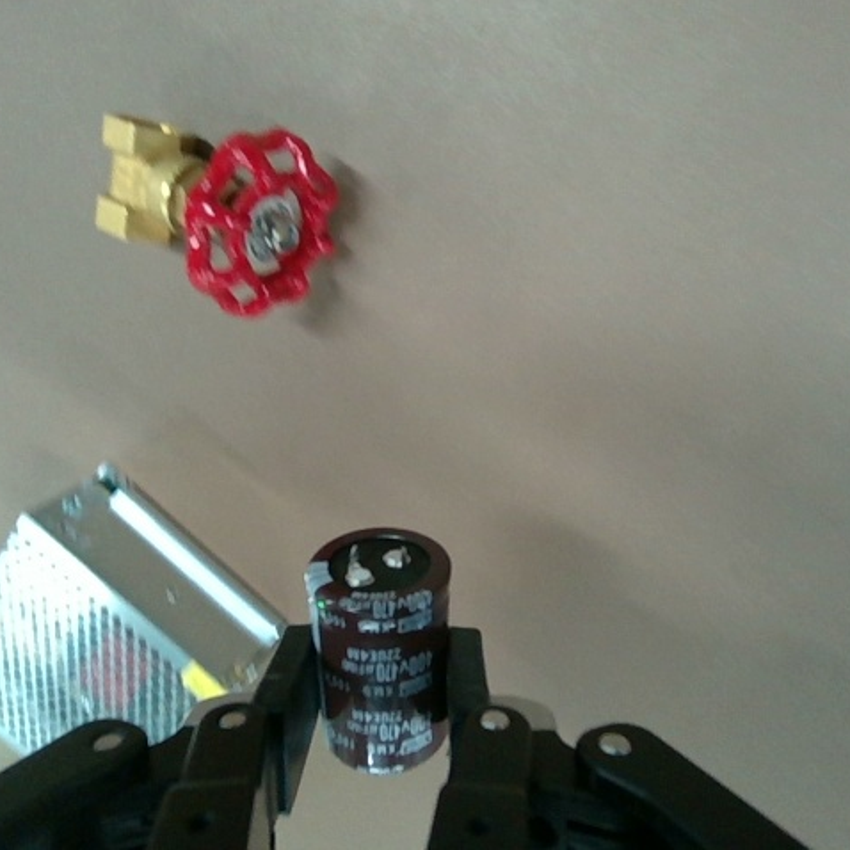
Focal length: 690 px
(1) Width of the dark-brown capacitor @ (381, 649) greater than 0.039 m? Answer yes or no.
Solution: no
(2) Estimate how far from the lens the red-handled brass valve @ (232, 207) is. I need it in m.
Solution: It's 0.178 m away.
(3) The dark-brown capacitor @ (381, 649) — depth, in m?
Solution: Approximately 0.139 m.
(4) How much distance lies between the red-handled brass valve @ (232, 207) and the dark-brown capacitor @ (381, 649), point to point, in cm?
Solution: roughly 11.7 cm
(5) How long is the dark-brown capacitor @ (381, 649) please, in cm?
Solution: I'd guess 5.3 cm.
